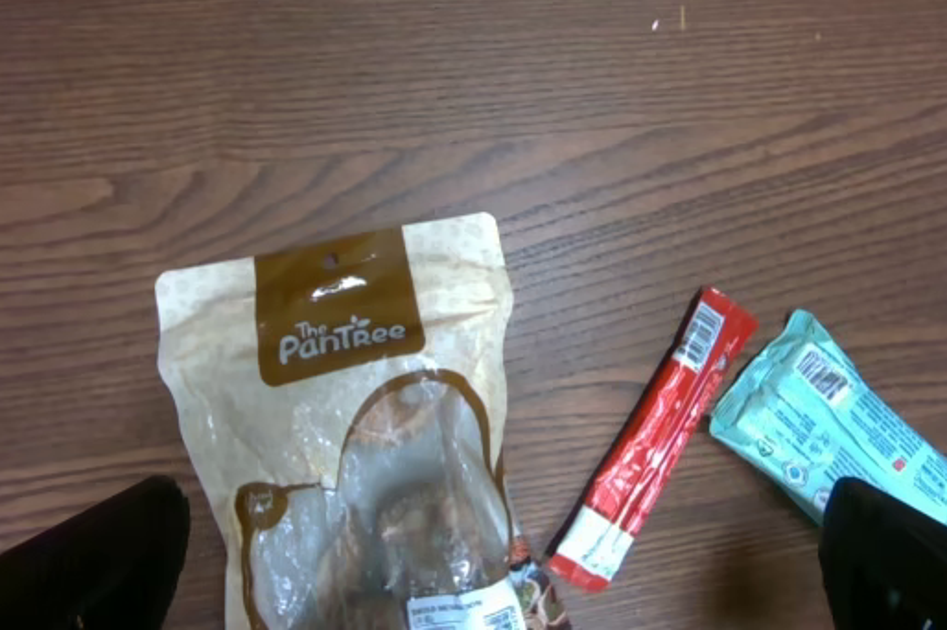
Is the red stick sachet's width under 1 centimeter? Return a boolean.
False
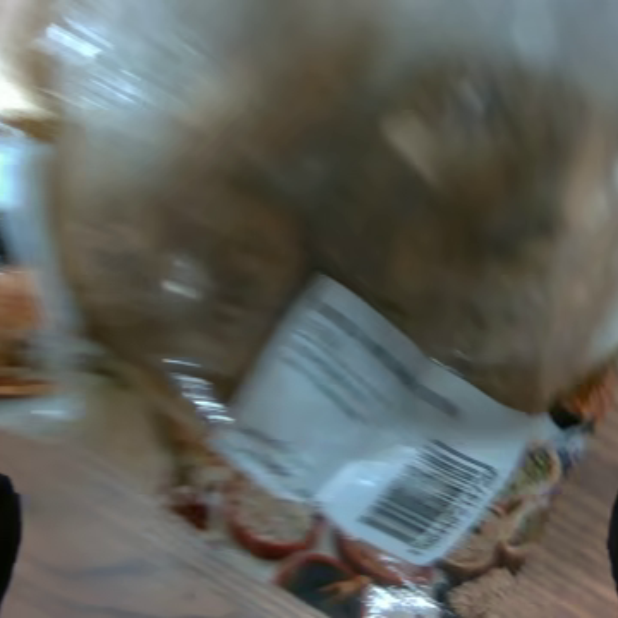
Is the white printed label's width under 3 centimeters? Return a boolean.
False
